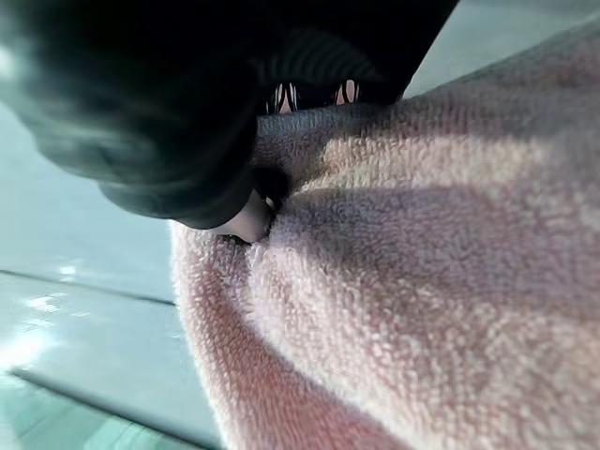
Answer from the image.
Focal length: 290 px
range to the spot at (401,297) (inches)	3.9
the spot at (385,144) distance from viewpoint (inches)	3.6
the spot at (516,345) range from camera (inches)	3.5
the spot at (517,303) depth (inches)	3.8
the spot at (358,57) z distance from camera (inches)	3.6
the spot at (505,188) depth from viewpoint (inches)	4.2
the spot at (532,263) observed depth (inches)	4.0
